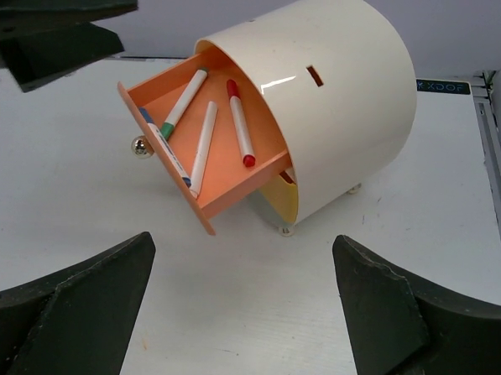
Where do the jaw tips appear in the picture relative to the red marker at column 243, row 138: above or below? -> below
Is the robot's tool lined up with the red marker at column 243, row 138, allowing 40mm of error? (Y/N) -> N
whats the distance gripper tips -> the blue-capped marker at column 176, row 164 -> 165mm
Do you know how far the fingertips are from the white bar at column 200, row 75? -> 305mm
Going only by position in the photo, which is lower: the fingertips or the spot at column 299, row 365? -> the spot at column 299, row 365
